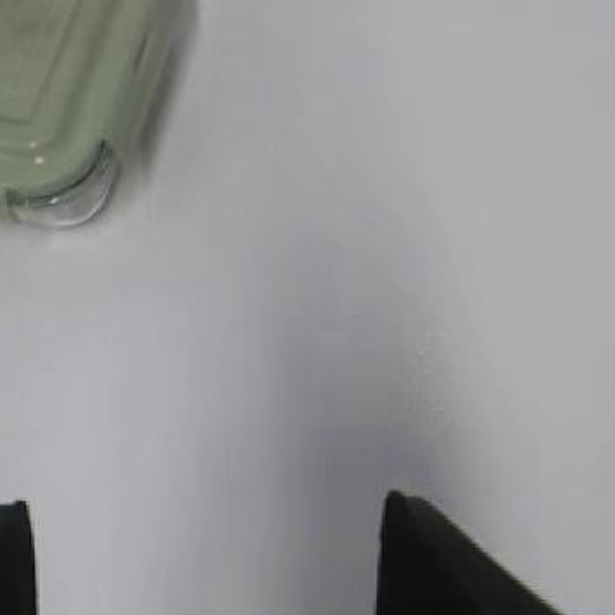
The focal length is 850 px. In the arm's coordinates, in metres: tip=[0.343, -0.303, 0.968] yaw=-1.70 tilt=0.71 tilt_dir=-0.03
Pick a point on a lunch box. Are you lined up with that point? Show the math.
Lunch box: pixel (11, 95)
Going straight down, the gripper lands at: (240, 599)
Offset right in the image ~ -0.077 m
Offset up in the image ~ 0.176 m
Image right, in the arm's axes = (cos(yaw), sin(yaw)) = (cos(-1.70), sin(-1.70)) = (-0.129, -0.992)
Image up, in the arm's axes = (-sin(yaw), cos(yaw)) = (0.992, -0.129)
Move = offset right * image right + offset up * image up = -0.077 * (-0.129, -0.992) + 0.176 * (0.992, -0.129) = (0.185, 0.054) m
Target = tip + move = (0.343, -0.303) + (0.185, 0.054) = (0.528, -0.249) m
Length of the move = sqrt(0.185**2 + 0.054**2) = 0.193 m
Lined up (within 0.02 m)? 0.193 >= 0.02, so no
